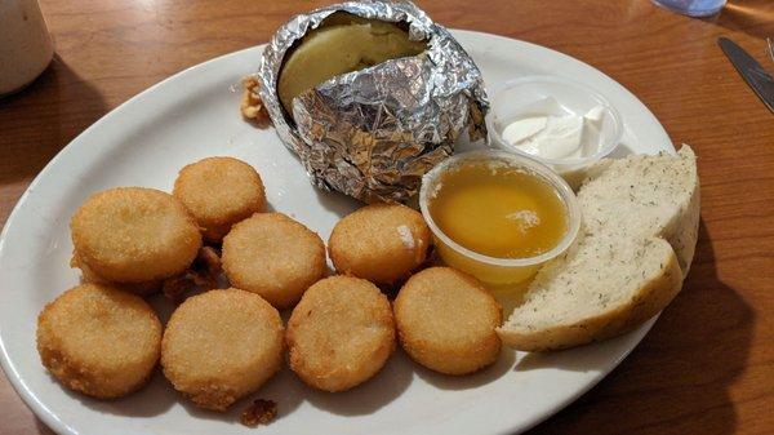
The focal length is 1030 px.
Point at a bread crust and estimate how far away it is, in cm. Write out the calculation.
Location: (661, 239)
Edge pixels: (547, 350), (694, 156)
Span in pixels = √((694 − 547)² + (350 − 156)²) = 243 px
Actual span ≈ 8.8 cm
Distance = focal length × actual span / span in pixels = 1030 × 8.8 / 243 = 37.3 cm
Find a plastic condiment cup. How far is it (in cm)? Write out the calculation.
Location: (483, 261)
Edge pixels: (419, 207), (577, 231)
Span in pixels = √((577 − 419)² + (231 − 207)²) = 160 px
Actual span ≈ 6.3 cm
Distance = focal length × actual span / span in pixels = 1030 × 6.3 / 160 = 40.6 cm
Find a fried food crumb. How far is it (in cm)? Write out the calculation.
Location: (195, 276)
Edge pixels: (167, 297), (219, 256)
Span in pixels = √((219 − 167)² + (297 − 256)²) = 66 px
Actual span ≈ 2.6 cm
Distance = focal length × actual span / span in pixels = 1030 × 2.6 / 66 = 40.6 cm
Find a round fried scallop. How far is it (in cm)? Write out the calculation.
Location: (134, 235)
Edge pixels: (70, 227), (200, 240)
Span in pixels = √((200 − 70)² + (240 − 227)²) = 131 px
Actual span ≈ 5.0 cm
Distance = focal length × actual span / span in pixels = 1030 × 5.0 / 131 = 39.3 cm
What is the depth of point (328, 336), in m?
0.378
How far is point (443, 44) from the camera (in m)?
0.428
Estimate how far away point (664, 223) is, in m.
0.389
